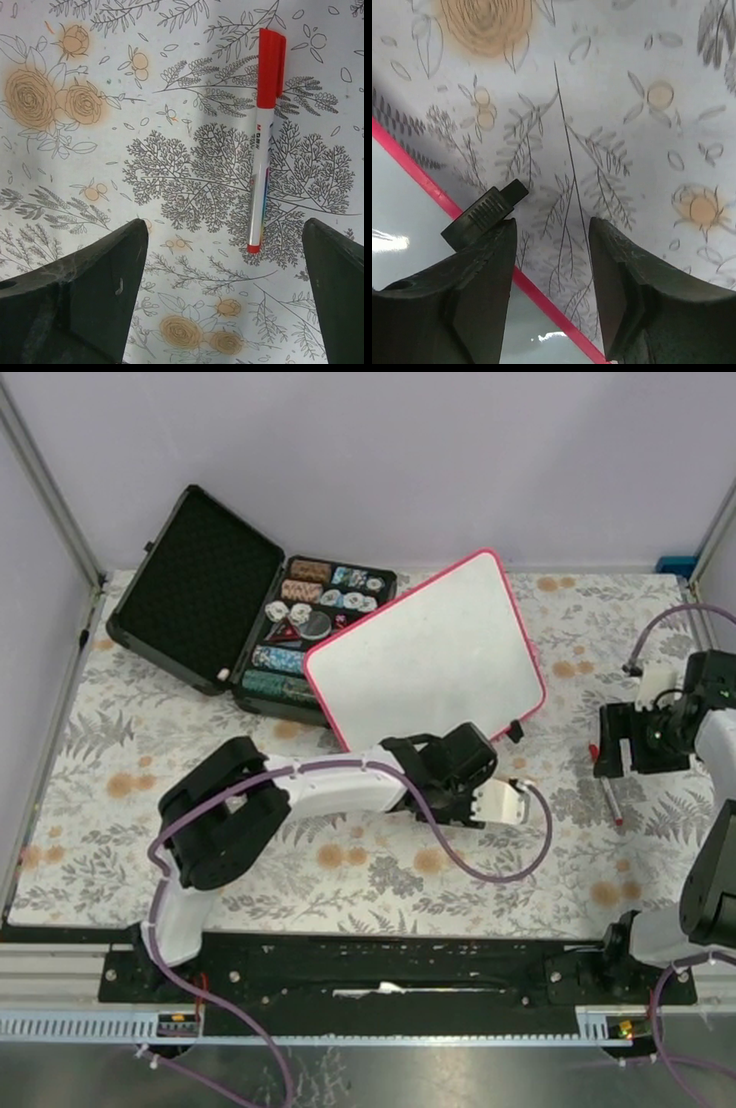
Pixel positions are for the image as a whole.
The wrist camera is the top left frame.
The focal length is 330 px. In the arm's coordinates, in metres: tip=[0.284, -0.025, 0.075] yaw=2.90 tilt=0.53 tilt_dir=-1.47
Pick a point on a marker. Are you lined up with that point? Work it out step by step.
Marker: at (265, 136)
Going straight down, the gripper lands at: (247, 173)
Offset right in the picture ≈ 0.012 m
Offset up in the picture ≈ 0.028 m
Picture right, in the arm's axes = (cos(yaw), sin(yaw)) = (cos(2.90), sin(2.90)) = (-0.971, 0.239)
Picture up, in the arm's axes = (-sin(yaw), cos(yaw)) = (-0.239, -0.971)
Move = offset right · picture right + offset up · picture up = 0.012 · (-0.971, 0.239) + 0.028 · (-0.239, -0.971) = (-0.018, -0.024) m
New position = tip + move = (0.284, -0.025) + (-0.018, -0.024) = (0.266, -0.049) m
Distance to move = √((-0.018)² + (-0.024)²) = 0.030 m
Lined up (within 0.02 m)? 0.030 ≥ 0.02, so no
